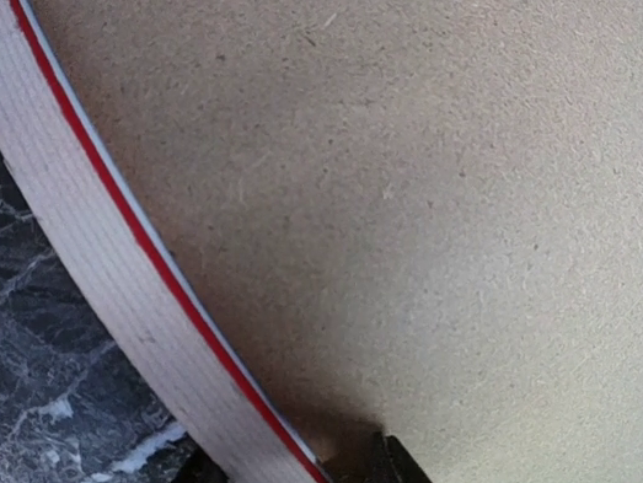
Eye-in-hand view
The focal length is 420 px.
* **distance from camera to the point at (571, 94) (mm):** 87
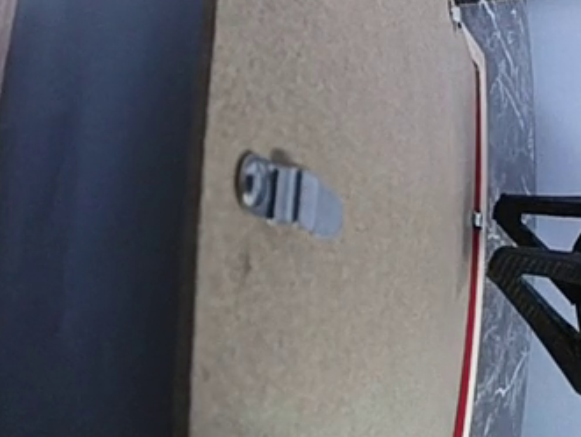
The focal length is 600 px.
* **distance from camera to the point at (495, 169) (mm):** 476
